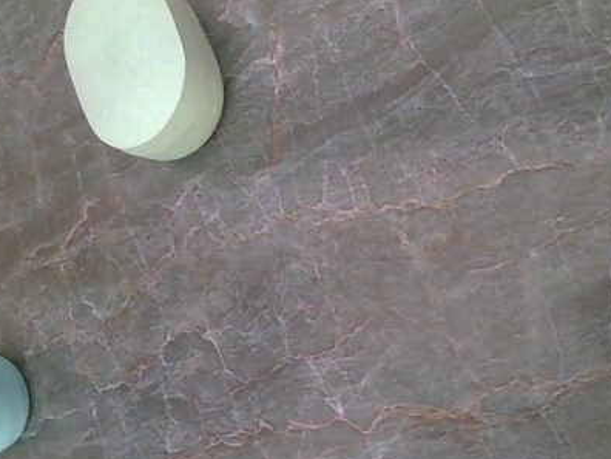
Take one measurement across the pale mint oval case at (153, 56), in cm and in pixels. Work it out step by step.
Real size ≈ 4.3 cm
Opposite edges: (75, 88), (205, 36)
Size in the image = sqrt((205 - 75)^2 + (88 - 36)^2) = 140 px
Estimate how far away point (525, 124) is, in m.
0.145
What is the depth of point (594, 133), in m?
0.138
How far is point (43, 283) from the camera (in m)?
0.225
